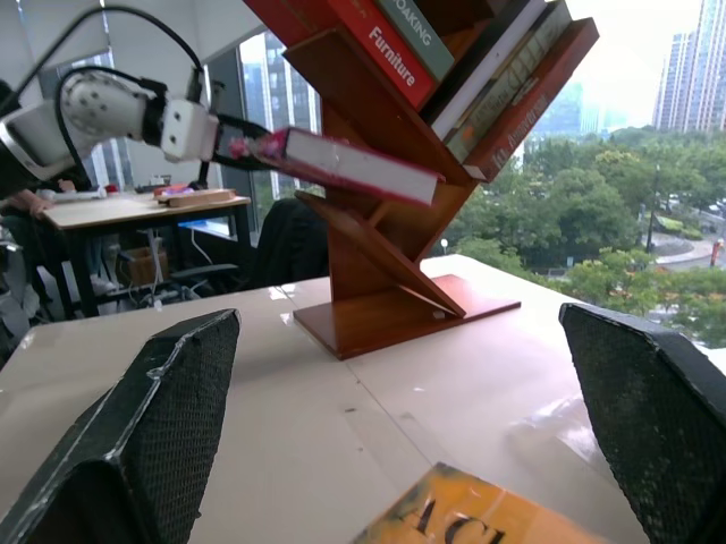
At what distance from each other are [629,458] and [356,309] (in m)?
0.541

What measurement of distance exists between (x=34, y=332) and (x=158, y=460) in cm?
71.3

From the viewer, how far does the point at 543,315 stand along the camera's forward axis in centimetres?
57.8

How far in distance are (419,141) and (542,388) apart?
289 mm

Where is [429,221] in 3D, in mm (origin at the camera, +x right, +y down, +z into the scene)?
(93, -65, 578)

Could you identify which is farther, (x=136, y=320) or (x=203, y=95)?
(x=136, y=320)

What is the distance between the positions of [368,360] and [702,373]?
43.6 centimetres

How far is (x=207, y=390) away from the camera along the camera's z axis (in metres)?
0.082

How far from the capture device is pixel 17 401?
0.455 m

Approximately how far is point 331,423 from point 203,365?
32.8 cm

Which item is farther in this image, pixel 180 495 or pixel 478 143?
pixel 478 143

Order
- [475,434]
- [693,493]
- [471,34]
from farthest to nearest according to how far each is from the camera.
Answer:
[471,34] > [475,434] > [693,493]

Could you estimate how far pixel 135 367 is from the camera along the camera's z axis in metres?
0.071

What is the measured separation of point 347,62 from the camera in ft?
1.470

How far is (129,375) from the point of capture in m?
0.069

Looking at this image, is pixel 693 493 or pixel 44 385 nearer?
pixel 693 493

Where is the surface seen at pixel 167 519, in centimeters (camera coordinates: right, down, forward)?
(-2.8, 3.7, 6.6)

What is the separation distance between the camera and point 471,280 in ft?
2.341

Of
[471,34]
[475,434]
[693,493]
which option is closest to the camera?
[693,493]

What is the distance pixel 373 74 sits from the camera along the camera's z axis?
0.440 m

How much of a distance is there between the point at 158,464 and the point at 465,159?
52.2 cm

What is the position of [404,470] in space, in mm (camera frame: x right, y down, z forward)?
(35, 146, 326)

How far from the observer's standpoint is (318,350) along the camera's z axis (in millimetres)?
518
